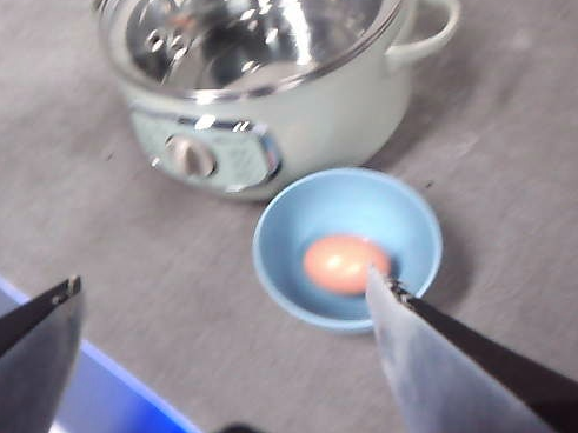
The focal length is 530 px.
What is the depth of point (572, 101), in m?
0.441
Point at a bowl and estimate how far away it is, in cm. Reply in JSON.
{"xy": [360, 201], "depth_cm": 39.5}
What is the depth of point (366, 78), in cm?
35.7
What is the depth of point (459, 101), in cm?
46.8
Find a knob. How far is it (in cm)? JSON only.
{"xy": [191, 157], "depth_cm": 37.7}
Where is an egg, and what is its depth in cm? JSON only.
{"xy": [337, 260], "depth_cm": 36.6}
